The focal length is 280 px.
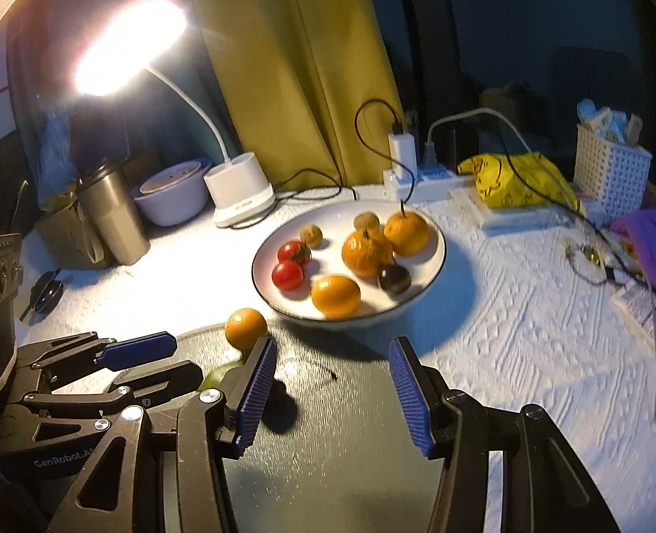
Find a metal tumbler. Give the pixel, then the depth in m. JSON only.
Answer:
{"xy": [111, 214], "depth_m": 0.307}

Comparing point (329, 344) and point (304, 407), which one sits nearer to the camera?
point (304, 407)

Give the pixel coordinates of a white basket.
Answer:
[611,169]

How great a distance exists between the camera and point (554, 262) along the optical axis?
21.0 cm

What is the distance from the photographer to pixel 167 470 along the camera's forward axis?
12.9 centimetres

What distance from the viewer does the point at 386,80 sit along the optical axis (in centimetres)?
29.1

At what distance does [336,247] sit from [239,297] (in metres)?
0.111

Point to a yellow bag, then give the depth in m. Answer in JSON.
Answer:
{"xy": [513, 182], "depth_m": 0.237}

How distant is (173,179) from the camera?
1.487 feet

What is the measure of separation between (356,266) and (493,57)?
0.426 metres

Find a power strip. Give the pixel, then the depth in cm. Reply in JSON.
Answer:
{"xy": [422, 178], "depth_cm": 34.3}

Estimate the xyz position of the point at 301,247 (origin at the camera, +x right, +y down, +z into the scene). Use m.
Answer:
(-0.024, -0.018, 0.258)

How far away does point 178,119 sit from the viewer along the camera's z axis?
42.3cm

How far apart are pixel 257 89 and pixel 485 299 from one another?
384mm

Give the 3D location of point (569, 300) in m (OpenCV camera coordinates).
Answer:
(0.209, 0.029, 0.172)

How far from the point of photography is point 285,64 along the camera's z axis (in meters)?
0.288

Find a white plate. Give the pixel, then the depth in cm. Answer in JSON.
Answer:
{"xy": [440, 246], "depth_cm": 22.8}

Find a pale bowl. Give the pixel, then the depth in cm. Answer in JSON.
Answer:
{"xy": [170, 196], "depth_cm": 37.2}

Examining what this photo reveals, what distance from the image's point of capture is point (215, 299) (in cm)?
26.8

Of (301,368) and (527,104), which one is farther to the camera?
(527,104)

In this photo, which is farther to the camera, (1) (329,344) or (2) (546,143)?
(2) (546,143)

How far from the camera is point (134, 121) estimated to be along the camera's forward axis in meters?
0.402
